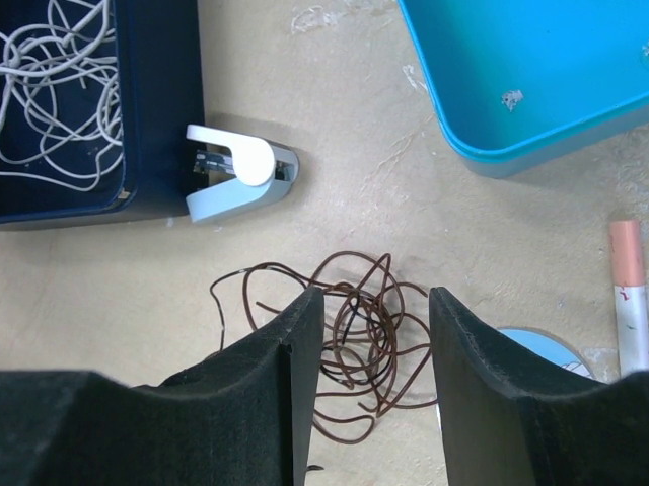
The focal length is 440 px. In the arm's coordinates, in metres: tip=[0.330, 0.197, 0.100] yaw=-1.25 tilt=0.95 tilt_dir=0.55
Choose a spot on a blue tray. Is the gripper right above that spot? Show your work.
Blue tray: at (609, 63)
Going straight down, the gripper lands at: (428, 281)
Gap right in the image ≈ 0.088 m
Gap up in the image ≈ 0.103 m
Image right, in the arm's axes = (cos(yaw), sin(yaw)) = (cos(-1.25), sin(-1.25)) = (0.315, -0.949)
Image up, in the arm's axes = (-sin(yaw), cos(yaw)) = (0.949, 0.315)
Move = gap right × image right + gap up × image up = 0.088 × (0.315, -0.949) + 0.103 × (0.949, 0.315) = (0.125, -0.051) m
New position = tip + move = (0.330, 0.197) + (0.125, -0.051) = (0.455, 0.146) m
Distance to move = √(0.125² + (-0.051)²) = 0.135 m
Lined up (within 0.02 m)? 0.135 ≥ 0.02, so no
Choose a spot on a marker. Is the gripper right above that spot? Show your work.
Marker: at (627, 253)
Going straight down, the gripper lands at: (428, 281)
Gap right in the image ≈ 0.093 m
Gap up in the image ≈ 0.014 m
Image right, in the arm's axes = (cos(yaw), sin(yaw)) = (cos(-1.25), sin(-1.25)) = (0.315, -0.949)
Image up, in the arm's axes = (-sin(yaw), cos(yaw)) = (0.949, 0.315)
Move = gap right × image right + gap up × image up = 0.093 × (0.315, -0.949) + 0.014 × (0.949, 0.315) = (0.043, -0.084) m
New position = tip + move = (0.330, 0.197) + (0.043, -0.084) = (0.373, 0.113) m
Distance to move = √(0.043² + (-0.084)²) = 0.094 m
Lined up (within 0.02 m)? 0.094 ≥ 0.02, so no
